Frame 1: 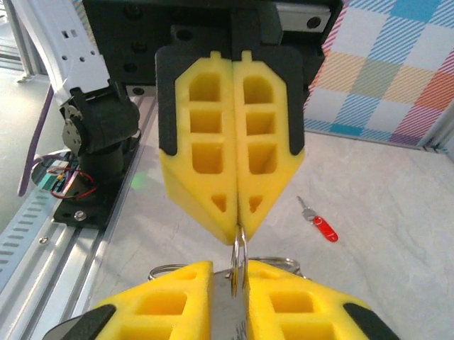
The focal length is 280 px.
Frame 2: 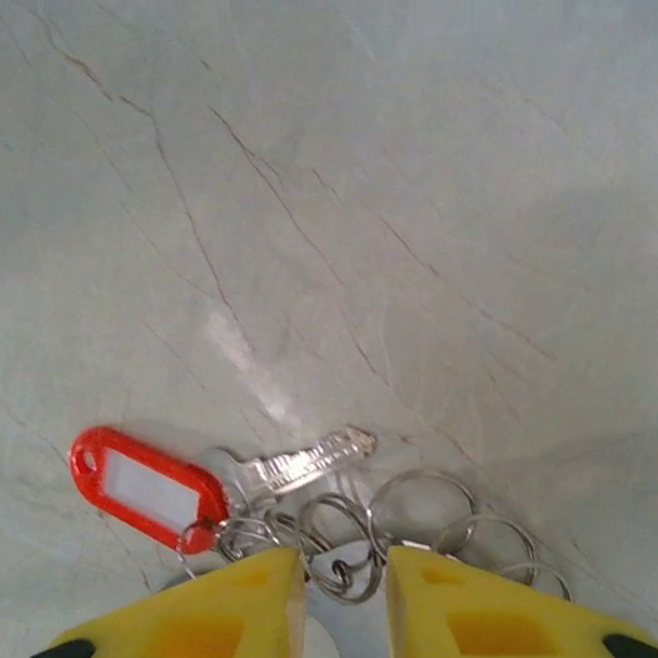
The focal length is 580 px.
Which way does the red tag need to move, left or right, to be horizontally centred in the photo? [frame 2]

right

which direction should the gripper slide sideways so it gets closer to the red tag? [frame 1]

right

